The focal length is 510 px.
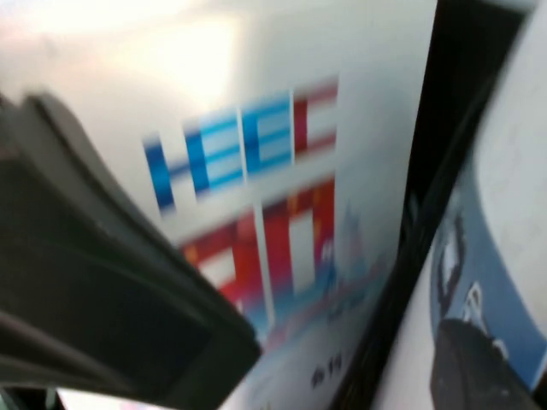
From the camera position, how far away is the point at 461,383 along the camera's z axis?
0.286ft

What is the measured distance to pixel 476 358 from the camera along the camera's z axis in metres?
0.092

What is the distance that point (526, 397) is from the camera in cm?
8.1

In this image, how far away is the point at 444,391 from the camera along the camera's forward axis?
10.4 cm
